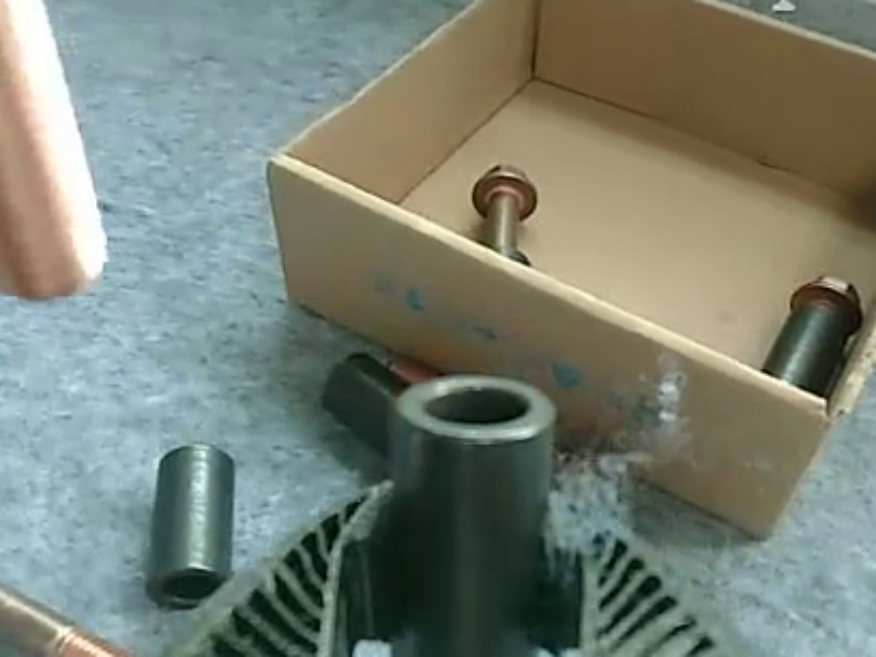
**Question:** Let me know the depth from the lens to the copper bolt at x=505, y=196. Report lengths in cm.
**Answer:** 30.7cm

